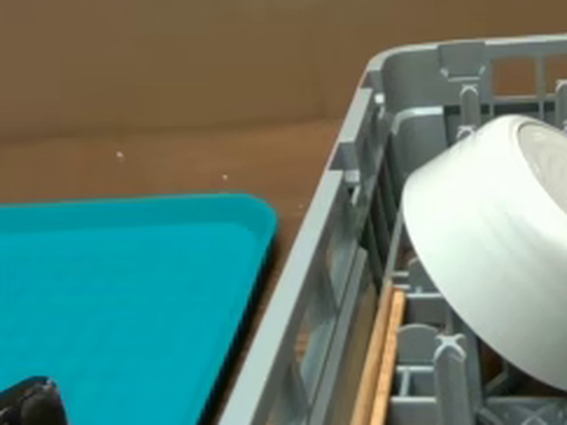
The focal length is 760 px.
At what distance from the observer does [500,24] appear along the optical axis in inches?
22.43

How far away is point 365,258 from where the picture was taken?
36.2 cm

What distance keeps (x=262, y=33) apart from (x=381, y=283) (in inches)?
11.87

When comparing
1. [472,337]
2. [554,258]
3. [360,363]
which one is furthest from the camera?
[360,363]

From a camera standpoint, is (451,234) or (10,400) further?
(451,234)

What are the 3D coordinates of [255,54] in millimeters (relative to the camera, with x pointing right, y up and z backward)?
(-21, 131, -636)

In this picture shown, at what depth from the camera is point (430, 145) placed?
47.1cm

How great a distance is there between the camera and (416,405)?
1.059 feet

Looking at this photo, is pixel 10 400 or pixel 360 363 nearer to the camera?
pixel 10 400

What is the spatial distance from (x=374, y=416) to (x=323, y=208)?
0.086 meters

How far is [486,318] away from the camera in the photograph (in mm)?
259

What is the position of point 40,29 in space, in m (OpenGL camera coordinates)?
(-0.200, 0.155, -0.674)

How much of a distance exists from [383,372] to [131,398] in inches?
5.22

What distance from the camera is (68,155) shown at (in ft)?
2.259

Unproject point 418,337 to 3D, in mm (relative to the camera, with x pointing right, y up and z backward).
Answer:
(60, -55, -335)

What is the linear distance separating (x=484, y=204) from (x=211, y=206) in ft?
0.942

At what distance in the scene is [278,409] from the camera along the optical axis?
23.8 centimetres

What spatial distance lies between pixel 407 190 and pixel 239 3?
0.363 metres

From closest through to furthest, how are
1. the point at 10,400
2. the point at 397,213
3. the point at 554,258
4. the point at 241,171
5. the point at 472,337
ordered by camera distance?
the point at 10,400, the point at 554,258, the point at 472,337, the point at 397,213, the point at 241,171

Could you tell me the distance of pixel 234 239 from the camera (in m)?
0.506

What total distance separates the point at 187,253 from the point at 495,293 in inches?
11.04

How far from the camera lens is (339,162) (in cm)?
35.4

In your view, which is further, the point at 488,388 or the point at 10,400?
the point at 488,388
